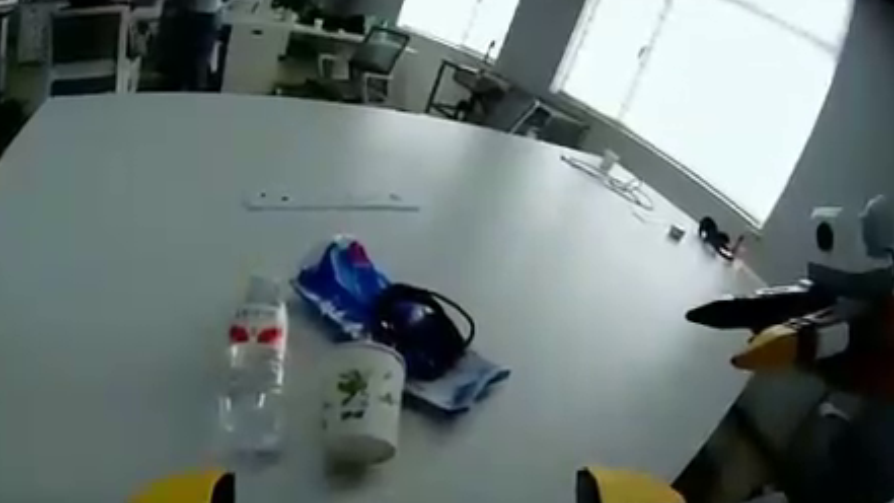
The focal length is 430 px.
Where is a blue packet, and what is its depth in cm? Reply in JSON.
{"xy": [341, 284], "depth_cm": 43.3}
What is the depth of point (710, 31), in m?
1.730
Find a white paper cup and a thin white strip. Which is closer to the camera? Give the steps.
White paper cup: pixel (361, 406), depth ≈ 29.9 cm
Thin white strip: pixel (331, 203), depth ≈ 63.9 cm
Compare the depths: 29.9 < 63.9
Closer: white paper cup
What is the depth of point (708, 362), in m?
0.633
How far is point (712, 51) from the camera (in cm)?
176.4
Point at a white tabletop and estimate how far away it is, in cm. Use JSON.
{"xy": [71, 313], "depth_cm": 32.1}
